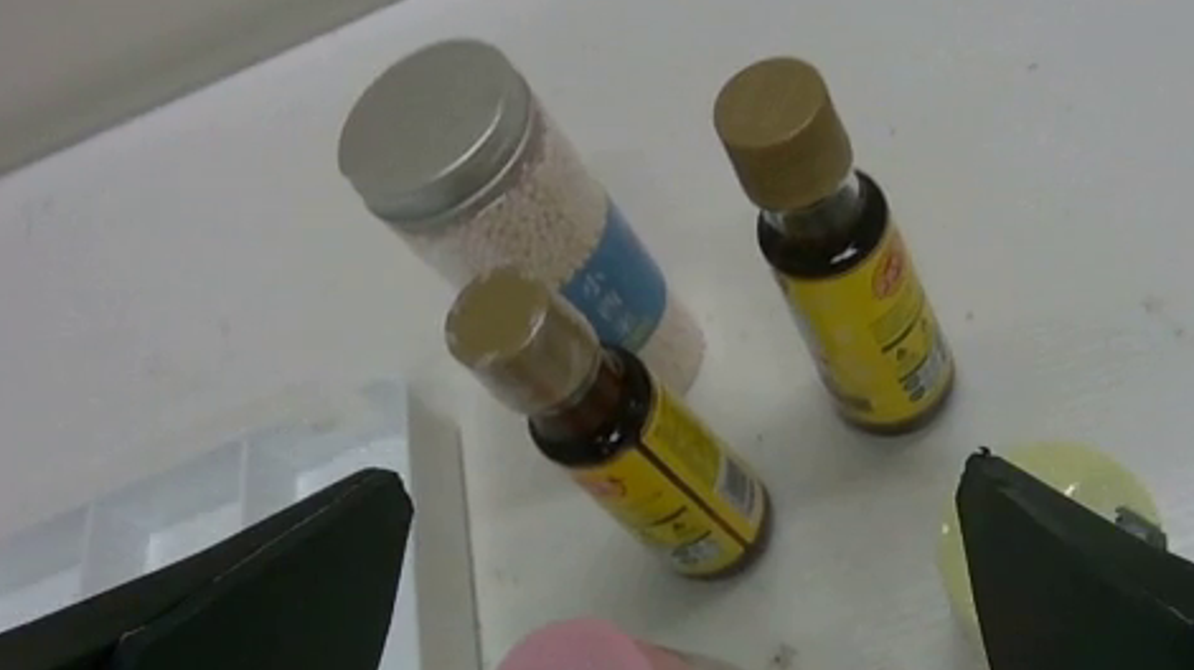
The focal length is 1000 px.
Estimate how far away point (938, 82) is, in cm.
41.9
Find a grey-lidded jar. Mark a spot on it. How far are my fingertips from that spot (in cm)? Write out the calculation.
Where the fingertips would meet: pixel (679, 488), depth ≈ 14.9 cm
Grey-lidded jar: pixel (450, 148), depth ≈ 26.9 cm
Ahead = object depth − fingertip depth = 26.9 − 14.9 = 12.0 cm
Right of the fingertips ≈ -6.6 cm
Down from the fingertips ≈ -7.6 cm
Straight-line distance = √(ahead² + right² + down²) = √(12.0² + (-6.6)² + (-7.6)²) = 15.7 cm
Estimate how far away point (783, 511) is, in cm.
35.1
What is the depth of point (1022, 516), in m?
0.119
